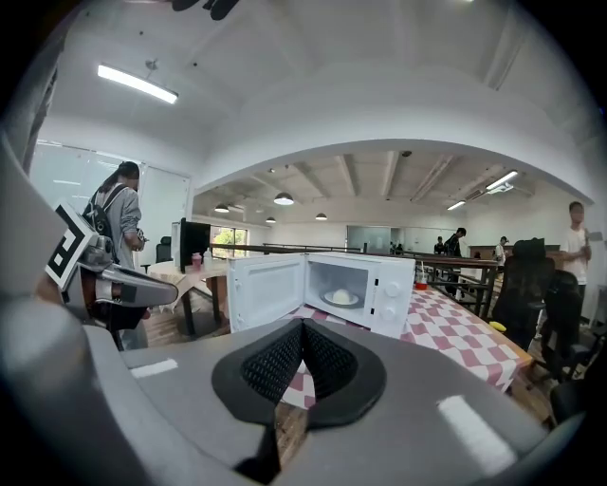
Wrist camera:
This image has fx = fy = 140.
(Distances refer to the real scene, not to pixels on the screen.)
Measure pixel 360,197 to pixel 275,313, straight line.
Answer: 5.27 metres
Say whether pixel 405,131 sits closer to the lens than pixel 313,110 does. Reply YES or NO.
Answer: YES
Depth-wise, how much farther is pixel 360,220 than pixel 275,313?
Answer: 4.34 metres
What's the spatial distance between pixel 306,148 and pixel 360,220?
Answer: 3.91 metres
